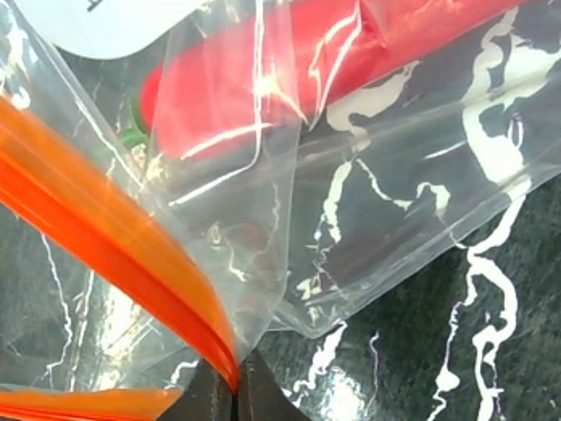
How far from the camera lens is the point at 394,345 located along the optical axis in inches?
8.08

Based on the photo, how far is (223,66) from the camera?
0.200m

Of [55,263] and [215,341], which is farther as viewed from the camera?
[55,263]

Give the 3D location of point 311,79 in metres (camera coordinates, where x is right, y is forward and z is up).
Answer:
(0.009, 0.196, 0.039)

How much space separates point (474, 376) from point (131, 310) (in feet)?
0.387

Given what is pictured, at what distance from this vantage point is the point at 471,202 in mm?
198

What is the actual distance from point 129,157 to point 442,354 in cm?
11.9

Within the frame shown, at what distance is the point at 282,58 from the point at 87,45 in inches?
2.52

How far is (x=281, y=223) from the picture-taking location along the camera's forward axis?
20.6cm

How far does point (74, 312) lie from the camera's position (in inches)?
8.72

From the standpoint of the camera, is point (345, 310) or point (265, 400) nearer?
point (265, 400)

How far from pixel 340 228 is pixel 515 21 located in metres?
0.078

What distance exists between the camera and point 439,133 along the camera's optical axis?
19.8 cm

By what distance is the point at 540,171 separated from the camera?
19.4 centimetres

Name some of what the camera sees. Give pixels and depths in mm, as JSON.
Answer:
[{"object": "zip-top bag", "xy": [365, 176], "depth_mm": 202}, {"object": "chili pepper", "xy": [365, 23], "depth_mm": 192}]

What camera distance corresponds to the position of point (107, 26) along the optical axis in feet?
0.673

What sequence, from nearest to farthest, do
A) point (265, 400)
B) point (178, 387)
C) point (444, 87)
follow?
point (265, 400), point (444, 87), point (178, 387)

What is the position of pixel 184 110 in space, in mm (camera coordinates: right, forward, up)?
(-30, 202, 31)
